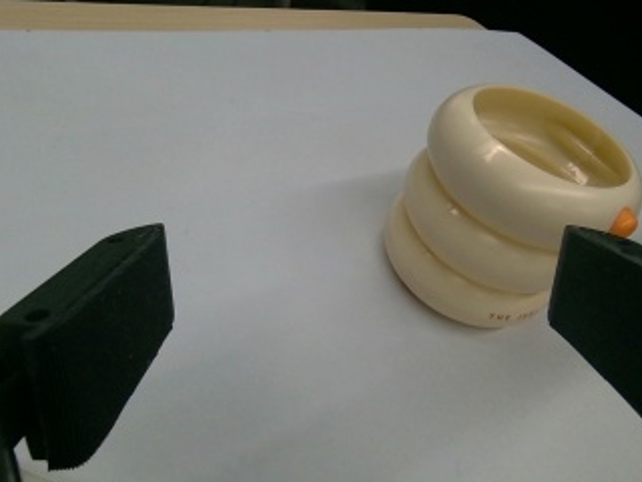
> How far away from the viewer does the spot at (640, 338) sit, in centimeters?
7.4 cm or so.
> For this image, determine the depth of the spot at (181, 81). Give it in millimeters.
It's 333 mm away.
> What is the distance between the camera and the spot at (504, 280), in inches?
Close to 7.8 in.
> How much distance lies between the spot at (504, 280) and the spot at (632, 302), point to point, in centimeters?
My estimate is 12.7 cm.
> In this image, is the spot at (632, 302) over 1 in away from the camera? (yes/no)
yes
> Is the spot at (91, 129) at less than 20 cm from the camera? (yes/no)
no
